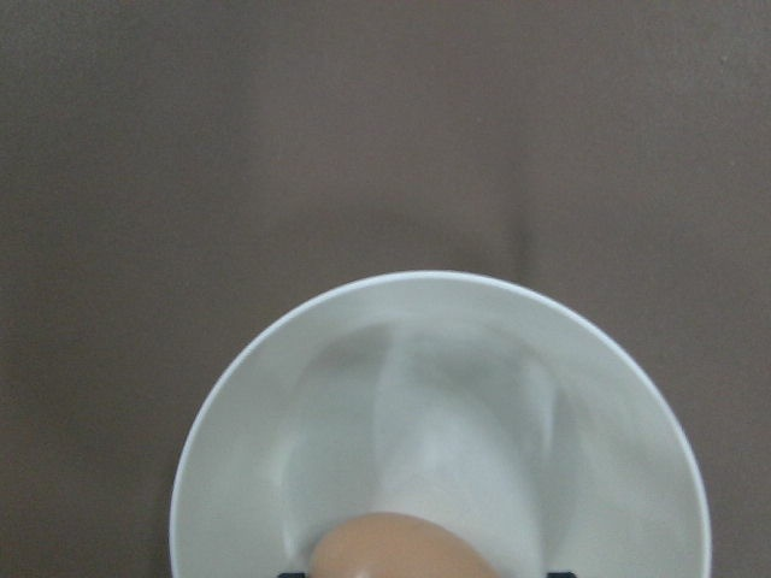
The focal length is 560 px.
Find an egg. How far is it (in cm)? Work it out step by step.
Location: (374, 544)
Opposite edges: (317, 545), (469, 545)
Apparent size = 469 - 317 = 152 px
True size ≈ 4.4 cm
Depth = focal length × true size / apparent size = 560 × 4.4 / 152 = 16.2 cm
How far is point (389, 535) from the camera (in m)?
0.157
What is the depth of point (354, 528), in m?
0.161
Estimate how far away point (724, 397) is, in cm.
16.7
